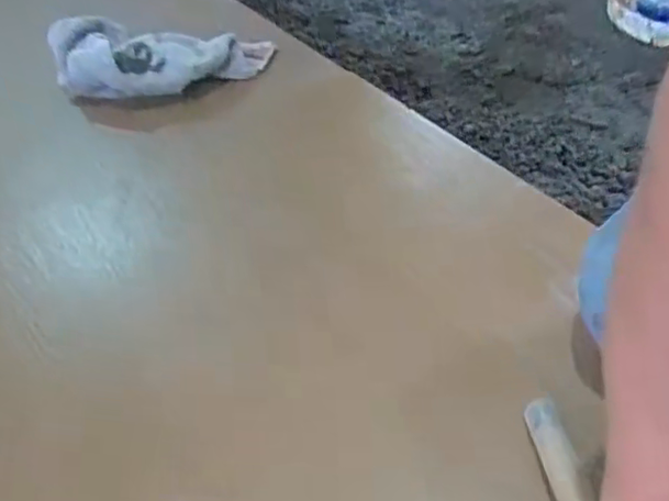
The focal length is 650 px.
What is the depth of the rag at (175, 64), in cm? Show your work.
Edge pixels: (46, 41), (275, 54)
Physical size ≈ 29.4 cm
Size in pixels = sqrt((275 - 46)^2 + (54 - 41)^2) = 229 px
Distance = focal length * physical size / size in pixels = 650 * 29.4 / 229 = 83.4 cm
